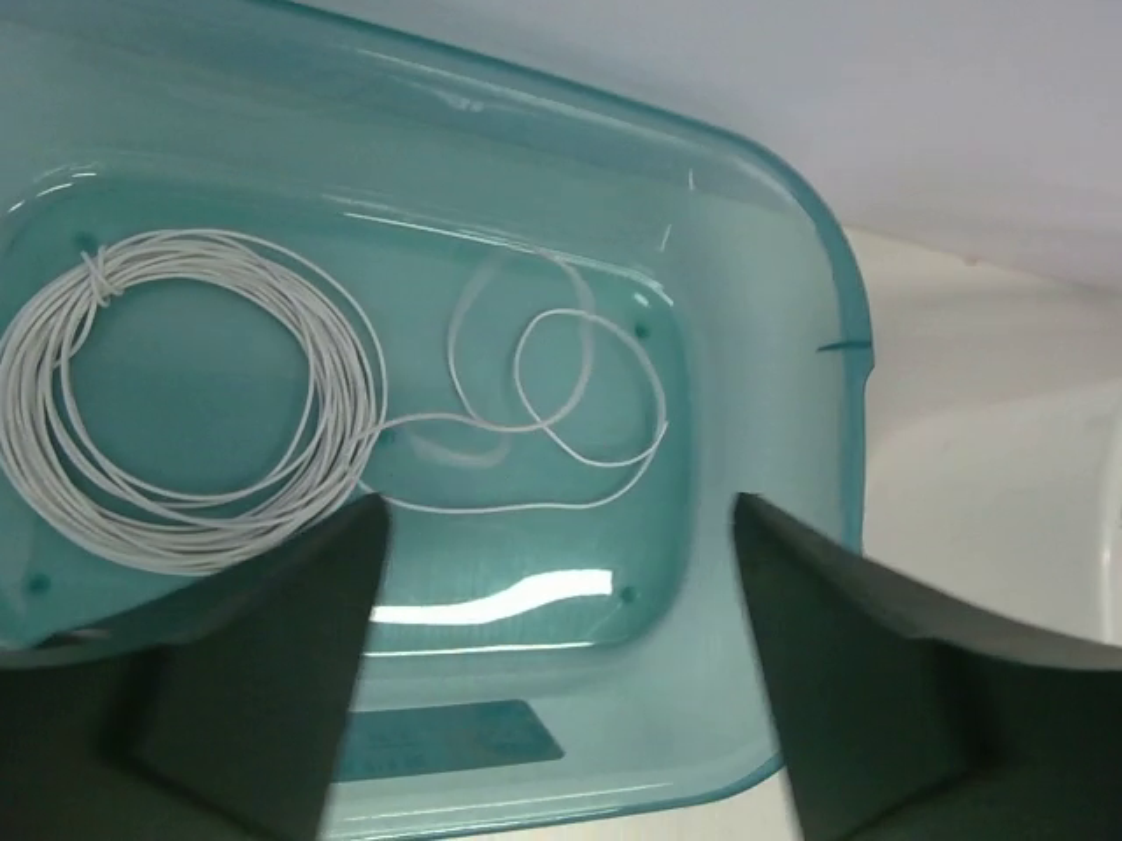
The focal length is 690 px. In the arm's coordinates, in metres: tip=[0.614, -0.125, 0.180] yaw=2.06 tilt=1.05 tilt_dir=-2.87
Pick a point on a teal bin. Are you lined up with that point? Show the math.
Teal bin: pixel (558, 670)
Going straight down, the gripper lands at: (432, 512)
Offset right in the image: about 0.059 m
Offset up in the image: about -0.071 m
Image right, in the arm's axes = (cos(yaw), sin(yaw)) = (cos(2.06), sin(2.06)) = (-0.470, 0.883)
Image up, in the arm's axes = (-sin(yaw), cos(yaw)) = (-0.883, -0.470)
Move = offset right * image right + offset up * image up = 0.059 * (-0.470, 0.883) + (-0.071) * (-0.883, -0.470) = (0.035, 0.085) m
Target = tip + move = (0.614, -0.125) + (0.035, 0.085) = (0.649, -0.040) m
Length of the move = sqrt(0.035^2 + 0.085^2) = 0.092 m
Lined up (within 0.02 m)? 0.092 >= 0.02, so no
